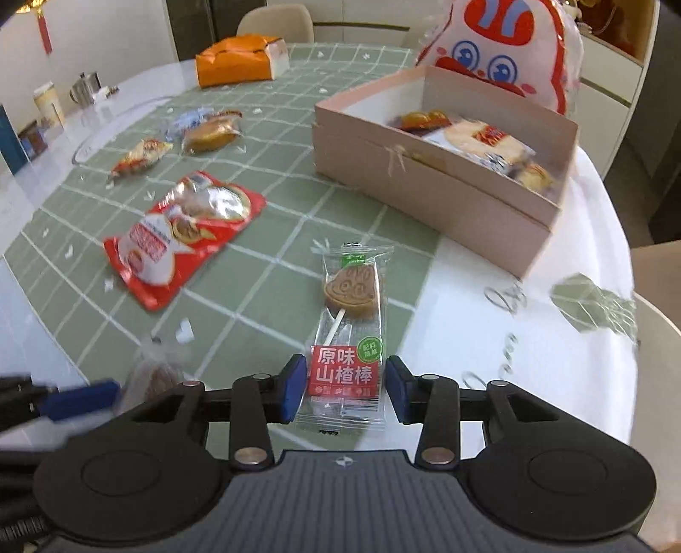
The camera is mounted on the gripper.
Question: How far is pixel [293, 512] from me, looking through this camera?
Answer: 42 millimetres

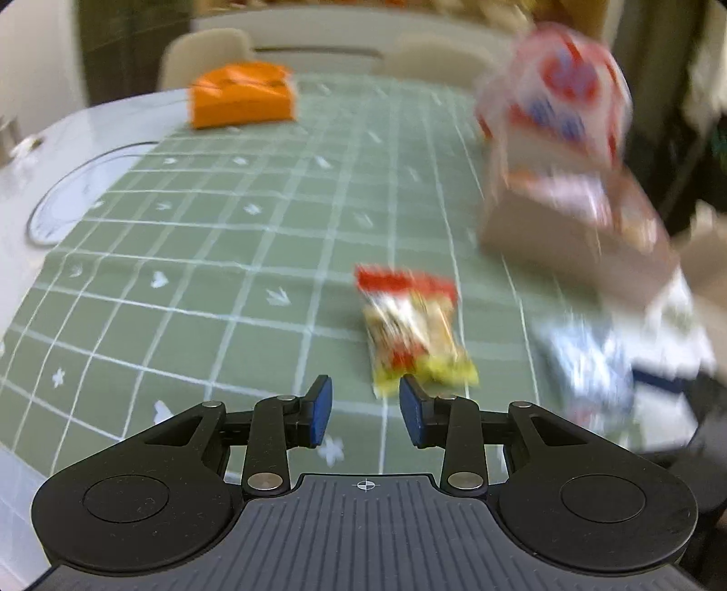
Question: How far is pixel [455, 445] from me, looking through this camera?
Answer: 73 millimetres

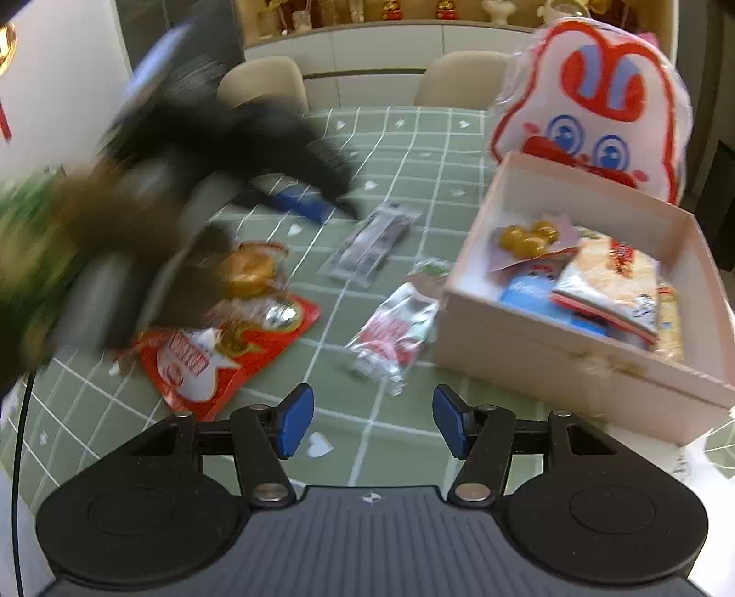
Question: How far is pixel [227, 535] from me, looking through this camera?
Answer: 42 millimetres

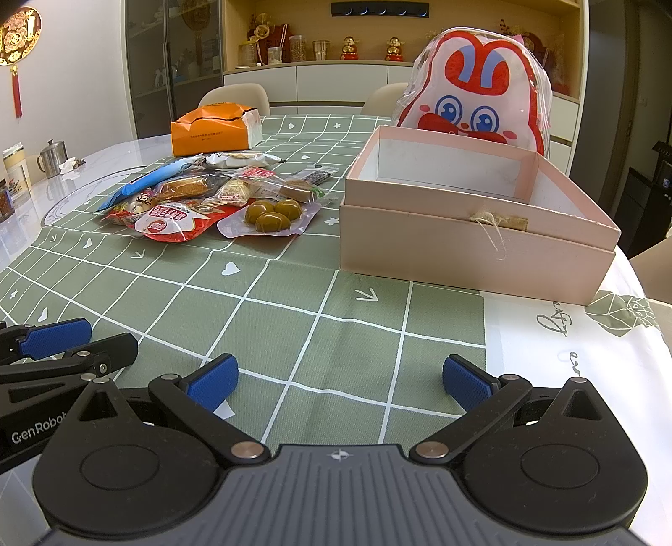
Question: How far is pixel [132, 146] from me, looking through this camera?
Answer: 741 millimetres

